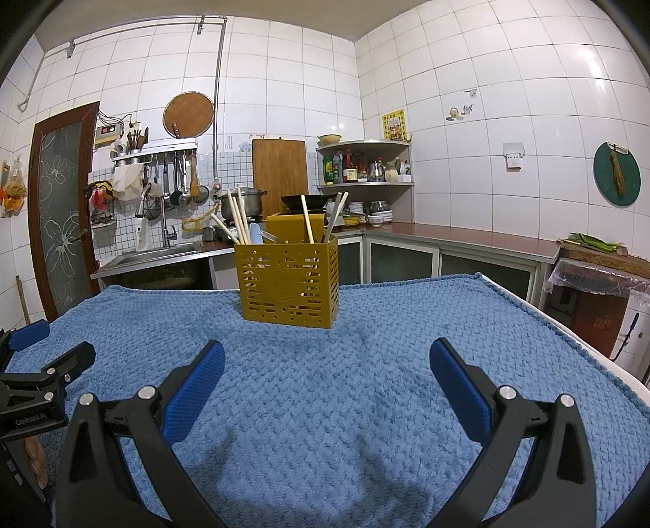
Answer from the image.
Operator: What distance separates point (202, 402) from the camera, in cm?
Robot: Approx. 7.9 cm.
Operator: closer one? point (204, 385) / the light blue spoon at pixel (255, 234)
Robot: Point (204, 385).
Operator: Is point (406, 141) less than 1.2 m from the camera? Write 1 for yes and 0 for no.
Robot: 0
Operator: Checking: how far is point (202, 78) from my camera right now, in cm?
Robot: Approx. 127.1 cm.
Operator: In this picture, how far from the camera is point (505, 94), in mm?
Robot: Approx. 965 mm.
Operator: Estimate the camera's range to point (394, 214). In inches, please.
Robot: Approx. 79.7 in.
